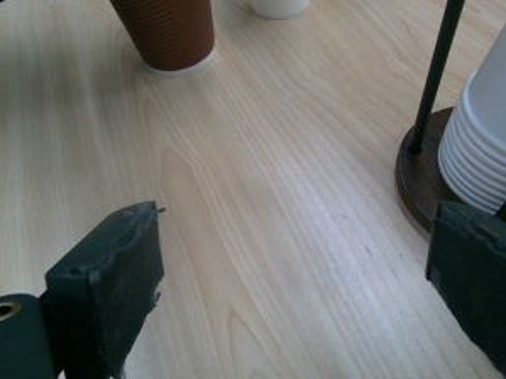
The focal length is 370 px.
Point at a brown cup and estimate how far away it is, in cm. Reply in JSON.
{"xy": [170, 24], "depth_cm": 26.6}
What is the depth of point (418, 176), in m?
0.209
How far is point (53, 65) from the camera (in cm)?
33.1
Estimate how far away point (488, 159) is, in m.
0.168
